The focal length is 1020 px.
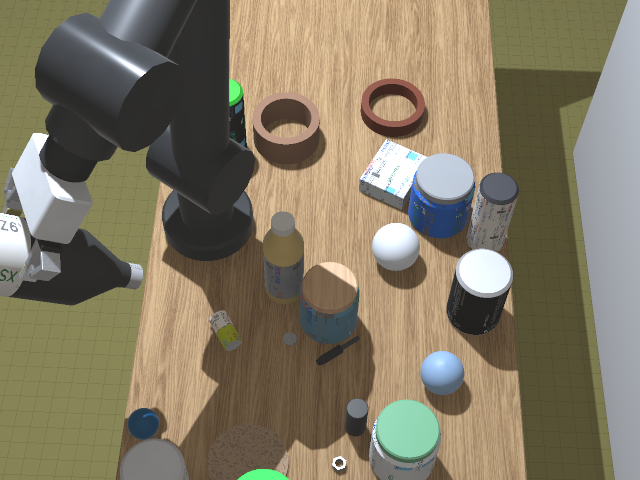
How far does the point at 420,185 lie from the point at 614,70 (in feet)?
3.242

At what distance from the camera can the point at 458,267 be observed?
1318 millimetres

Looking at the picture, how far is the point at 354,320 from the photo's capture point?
1355 mm

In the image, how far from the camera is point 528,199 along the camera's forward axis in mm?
2472

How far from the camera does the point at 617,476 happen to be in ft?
6.797

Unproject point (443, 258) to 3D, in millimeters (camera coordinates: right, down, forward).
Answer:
(176, 26, 1454)

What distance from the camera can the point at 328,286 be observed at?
4.311 feet

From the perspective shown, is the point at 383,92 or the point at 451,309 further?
the point at 383,92

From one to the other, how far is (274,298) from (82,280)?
34.7cm

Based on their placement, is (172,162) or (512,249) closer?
(172,162)

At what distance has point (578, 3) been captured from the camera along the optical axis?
284.2cm

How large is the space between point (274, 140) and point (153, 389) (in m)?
0.411

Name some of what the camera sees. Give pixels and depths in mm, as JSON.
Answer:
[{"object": "bottle", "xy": [283, 259], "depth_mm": 1312}]

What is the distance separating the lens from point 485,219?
1384 mm

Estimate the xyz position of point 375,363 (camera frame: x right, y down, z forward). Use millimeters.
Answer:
(74, 165, 1362)

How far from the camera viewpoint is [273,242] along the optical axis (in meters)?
1.302

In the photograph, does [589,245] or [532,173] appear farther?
[532,173]

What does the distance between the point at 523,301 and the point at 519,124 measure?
1.708ft
